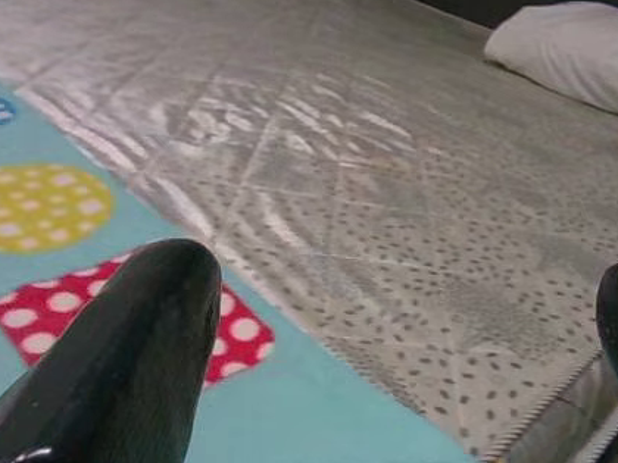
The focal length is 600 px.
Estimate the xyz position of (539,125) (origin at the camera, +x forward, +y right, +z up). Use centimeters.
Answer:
(91.9, 36.6, 16.9)

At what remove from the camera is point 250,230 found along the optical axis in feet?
1.75

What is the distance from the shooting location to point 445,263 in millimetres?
530

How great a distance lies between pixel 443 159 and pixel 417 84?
0.30 metres

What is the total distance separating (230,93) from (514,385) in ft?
1.83

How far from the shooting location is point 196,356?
93 mm

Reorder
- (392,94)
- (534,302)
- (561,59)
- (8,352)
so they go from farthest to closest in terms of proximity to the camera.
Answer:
(561,59) > (392,94) > (534,302) > (8,352)

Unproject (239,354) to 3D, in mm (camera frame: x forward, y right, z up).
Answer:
(398, -45, -81)

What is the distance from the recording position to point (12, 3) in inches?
39.30

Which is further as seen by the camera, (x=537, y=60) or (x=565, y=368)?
(x=537, y=60)

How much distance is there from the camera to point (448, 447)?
0.34m

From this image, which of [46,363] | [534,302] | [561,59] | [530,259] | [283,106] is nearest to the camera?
[46,363]

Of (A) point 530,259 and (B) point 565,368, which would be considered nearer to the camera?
(B) point 565,368

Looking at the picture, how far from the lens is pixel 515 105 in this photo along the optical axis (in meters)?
1.00

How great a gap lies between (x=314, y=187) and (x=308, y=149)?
92mm

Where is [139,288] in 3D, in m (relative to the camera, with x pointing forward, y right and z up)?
(0.083, -0.023, -0.008)

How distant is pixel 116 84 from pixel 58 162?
0.786 feet

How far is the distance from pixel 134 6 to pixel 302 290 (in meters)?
0.85

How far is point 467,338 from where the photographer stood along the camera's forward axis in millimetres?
443

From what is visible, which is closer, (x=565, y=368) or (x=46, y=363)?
(x=46, y=363)

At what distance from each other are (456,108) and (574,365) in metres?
0.56

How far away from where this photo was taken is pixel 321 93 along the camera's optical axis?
0.87m

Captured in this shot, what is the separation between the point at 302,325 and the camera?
43.6cm
